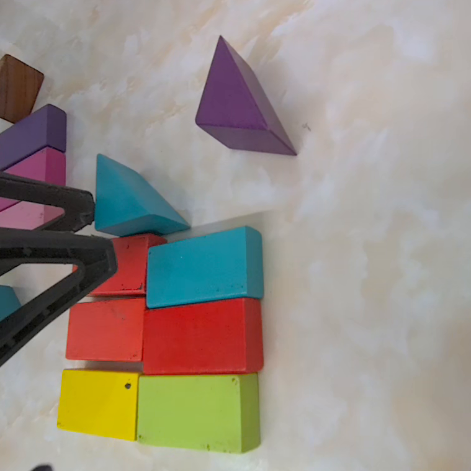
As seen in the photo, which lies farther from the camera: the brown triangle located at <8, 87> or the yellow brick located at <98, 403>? The brown triangle is farther.
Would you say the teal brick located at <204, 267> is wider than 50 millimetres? No
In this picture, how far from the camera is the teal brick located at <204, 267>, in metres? 0.196 metres from the camera.
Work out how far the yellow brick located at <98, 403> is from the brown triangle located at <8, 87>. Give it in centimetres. Roughly 23.2 centimetres in a straight line.
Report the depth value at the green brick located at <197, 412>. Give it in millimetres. About 185 millimetres.
